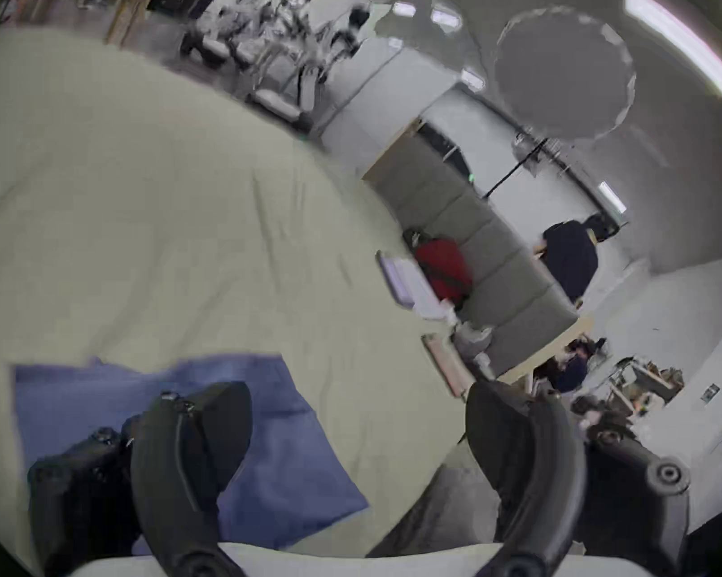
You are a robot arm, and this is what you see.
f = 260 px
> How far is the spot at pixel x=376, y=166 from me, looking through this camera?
It's about 118.9 cm away.
